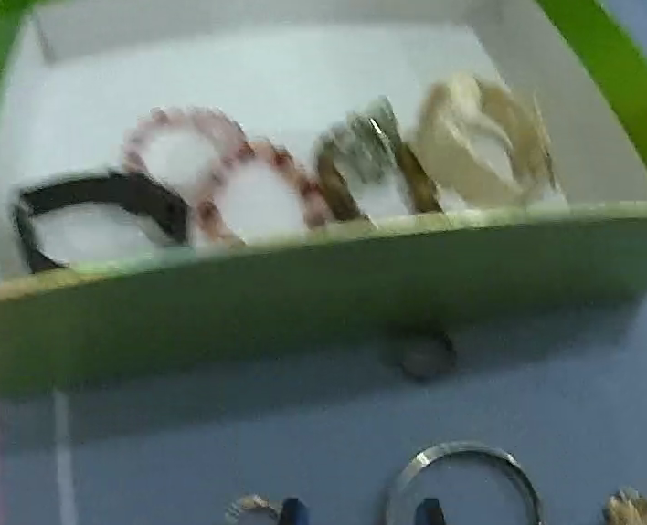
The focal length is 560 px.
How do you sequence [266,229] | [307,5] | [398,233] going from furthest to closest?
[307,5]
[266,229]
[398,233]

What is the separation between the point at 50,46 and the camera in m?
0.273

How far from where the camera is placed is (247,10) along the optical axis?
11.39 inches

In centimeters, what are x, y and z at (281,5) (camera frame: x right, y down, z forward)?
(-2.5, -14.5, 29.1)

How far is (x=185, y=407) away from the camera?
190mm

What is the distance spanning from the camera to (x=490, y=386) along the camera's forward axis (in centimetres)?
20.2

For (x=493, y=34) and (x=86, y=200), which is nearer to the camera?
(x=86, y=200)

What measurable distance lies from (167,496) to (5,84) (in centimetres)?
19.2

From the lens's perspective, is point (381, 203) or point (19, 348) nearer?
point (19, 348)

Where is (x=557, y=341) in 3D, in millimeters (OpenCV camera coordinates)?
(96, 30, 215)

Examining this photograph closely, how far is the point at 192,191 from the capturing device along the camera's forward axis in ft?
0.772

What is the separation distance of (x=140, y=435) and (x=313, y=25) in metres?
0.238

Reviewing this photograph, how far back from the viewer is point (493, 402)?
0.199m

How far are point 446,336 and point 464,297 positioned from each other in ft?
0.084

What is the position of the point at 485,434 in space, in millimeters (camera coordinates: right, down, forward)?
(59, 61, 192)

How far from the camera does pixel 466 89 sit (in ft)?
0.733

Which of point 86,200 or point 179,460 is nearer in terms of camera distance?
point 179,460

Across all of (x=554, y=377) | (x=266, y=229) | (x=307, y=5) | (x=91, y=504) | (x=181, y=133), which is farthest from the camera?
(x=307, y=5)

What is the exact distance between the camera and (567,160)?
0.877 ft

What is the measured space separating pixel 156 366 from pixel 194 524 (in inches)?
2.19

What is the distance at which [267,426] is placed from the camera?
7.41 inches

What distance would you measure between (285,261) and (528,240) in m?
0.073

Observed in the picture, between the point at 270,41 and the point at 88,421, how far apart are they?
0.711 ft
